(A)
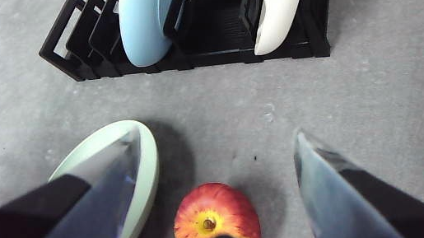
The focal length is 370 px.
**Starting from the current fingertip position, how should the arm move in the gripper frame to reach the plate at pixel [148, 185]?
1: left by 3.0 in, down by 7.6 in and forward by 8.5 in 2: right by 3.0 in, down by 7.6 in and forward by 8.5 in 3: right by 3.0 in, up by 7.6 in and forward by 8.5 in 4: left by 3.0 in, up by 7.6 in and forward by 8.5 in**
1

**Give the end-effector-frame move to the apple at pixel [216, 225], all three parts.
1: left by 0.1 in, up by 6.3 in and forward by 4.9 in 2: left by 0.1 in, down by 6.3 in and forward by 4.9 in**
2

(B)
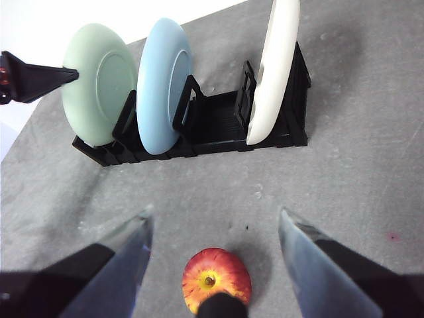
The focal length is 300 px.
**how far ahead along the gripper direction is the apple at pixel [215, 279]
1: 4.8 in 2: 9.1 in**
1

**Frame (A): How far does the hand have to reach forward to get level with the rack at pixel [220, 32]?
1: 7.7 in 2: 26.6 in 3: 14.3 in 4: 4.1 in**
3

